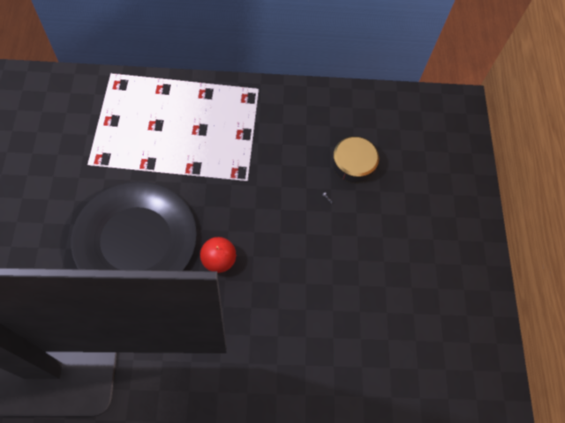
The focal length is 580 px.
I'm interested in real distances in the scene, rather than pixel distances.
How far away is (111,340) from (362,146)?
22.56 inches

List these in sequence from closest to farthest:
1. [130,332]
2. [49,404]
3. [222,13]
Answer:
1. [130,332]
2. [49,404]
3. [222,13]

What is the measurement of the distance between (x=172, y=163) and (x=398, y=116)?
0.456 m

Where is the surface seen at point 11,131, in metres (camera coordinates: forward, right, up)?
(1.104, -0.512, 0.151)

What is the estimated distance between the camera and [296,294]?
3.299 ft

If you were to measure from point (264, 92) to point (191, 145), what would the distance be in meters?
0.189

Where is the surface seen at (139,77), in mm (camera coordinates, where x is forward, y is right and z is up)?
(1172, -288, 268)

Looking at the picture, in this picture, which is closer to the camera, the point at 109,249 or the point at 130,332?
the point at 130,332

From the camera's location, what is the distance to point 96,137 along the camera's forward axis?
110.9cm

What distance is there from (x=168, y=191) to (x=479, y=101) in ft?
2.152

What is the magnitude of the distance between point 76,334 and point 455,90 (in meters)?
0.873

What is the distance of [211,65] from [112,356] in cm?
102.7

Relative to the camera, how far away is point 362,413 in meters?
0.931

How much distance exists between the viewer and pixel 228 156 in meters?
1.110

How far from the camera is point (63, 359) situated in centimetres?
92.8

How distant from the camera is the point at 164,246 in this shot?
1023 mm

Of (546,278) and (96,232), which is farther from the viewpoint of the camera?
(96,232)

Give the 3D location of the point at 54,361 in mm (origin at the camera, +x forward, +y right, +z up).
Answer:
(886, -346, -228)

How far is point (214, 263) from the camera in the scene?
0.970m

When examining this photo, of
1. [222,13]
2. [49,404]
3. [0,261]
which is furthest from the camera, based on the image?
[222,13]

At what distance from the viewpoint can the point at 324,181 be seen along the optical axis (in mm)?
1101

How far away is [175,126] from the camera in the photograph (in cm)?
113.0

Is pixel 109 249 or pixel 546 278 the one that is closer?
pixel 546 278
